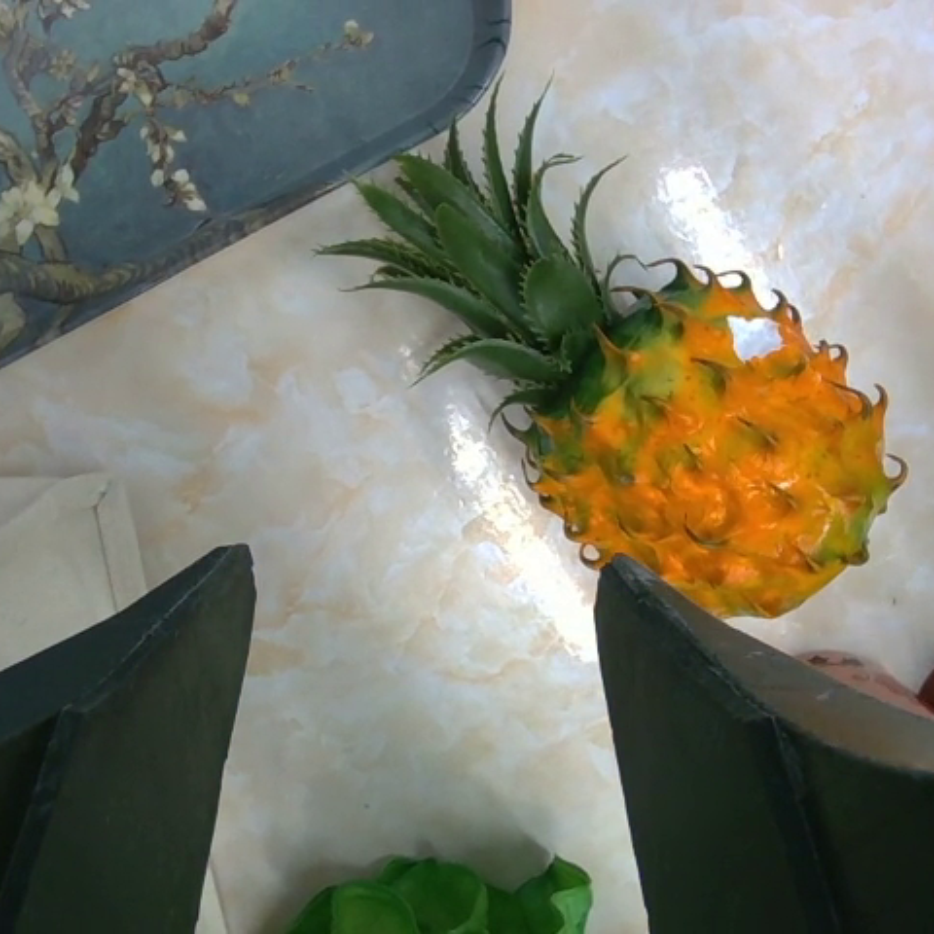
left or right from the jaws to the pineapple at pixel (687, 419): Right.
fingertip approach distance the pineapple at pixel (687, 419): 7.9 centimeters.
